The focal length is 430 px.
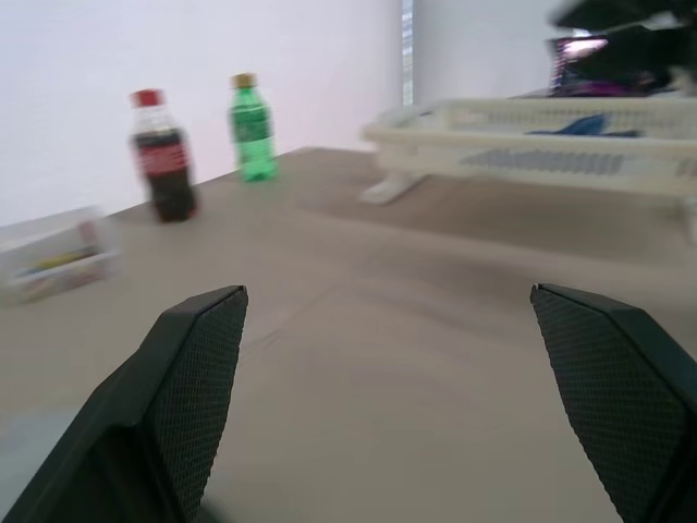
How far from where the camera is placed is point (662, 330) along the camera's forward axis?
0.071 metres

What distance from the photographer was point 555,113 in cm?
56.2

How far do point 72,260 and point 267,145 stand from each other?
341mm

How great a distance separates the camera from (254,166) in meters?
0.665

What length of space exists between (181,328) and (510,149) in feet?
1.254

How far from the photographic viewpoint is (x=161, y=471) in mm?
61

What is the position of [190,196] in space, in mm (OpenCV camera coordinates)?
(-203, -83, 541)

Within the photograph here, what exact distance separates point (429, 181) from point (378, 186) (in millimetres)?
83

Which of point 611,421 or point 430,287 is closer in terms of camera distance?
point 611,421

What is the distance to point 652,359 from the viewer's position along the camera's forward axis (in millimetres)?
65

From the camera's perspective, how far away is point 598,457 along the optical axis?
0.076 metres

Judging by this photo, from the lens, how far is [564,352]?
0.087 metres

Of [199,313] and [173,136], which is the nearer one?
[199,313]

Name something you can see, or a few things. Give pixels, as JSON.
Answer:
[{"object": "blue sock", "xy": [584, 126]}]

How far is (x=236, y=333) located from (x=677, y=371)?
0.081 meters

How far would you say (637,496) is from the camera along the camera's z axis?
65 millimetres

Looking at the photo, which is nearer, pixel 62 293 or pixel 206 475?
pixel 206 475

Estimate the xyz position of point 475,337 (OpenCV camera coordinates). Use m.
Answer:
(0.083, 0.050, 0.285)
